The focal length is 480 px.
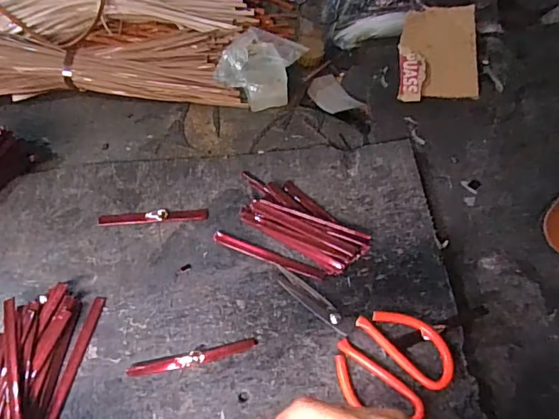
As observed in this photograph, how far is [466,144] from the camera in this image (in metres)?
0.710

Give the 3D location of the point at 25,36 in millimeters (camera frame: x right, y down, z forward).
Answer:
(-422, -288, 786)

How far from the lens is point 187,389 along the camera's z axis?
524mm

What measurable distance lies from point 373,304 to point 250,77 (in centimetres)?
38.1

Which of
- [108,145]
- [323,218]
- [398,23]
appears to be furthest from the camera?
[398,23]

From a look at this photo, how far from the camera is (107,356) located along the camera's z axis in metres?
0.542

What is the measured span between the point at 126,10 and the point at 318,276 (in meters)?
0.563

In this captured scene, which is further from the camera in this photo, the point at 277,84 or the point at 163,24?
the point at 163,24

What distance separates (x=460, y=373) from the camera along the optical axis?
531mm

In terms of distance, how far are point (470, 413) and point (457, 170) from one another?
0.324 m

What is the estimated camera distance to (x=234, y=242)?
61.2 centimetres

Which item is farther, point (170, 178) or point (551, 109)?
point (551, 109)

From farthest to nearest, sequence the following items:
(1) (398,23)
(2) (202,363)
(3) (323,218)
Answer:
(1) (398,23) → (3) (323,218) → (2) (202,363)

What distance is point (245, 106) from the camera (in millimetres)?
764

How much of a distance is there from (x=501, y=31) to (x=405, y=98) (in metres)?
0.216

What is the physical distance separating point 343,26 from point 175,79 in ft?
0.950

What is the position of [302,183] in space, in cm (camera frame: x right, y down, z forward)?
(3.0, -3.4, 64.6)

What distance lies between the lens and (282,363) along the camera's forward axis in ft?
1.768

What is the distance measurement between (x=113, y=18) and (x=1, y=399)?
0.606 m

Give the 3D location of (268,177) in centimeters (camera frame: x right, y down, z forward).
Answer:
(-1.6, -4.2, 65.1)

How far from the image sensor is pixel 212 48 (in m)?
0.784

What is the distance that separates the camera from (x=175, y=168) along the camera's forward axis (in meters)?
0.664

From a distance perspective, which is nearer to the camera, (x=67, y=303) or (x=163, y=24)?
(x=67, y=303)
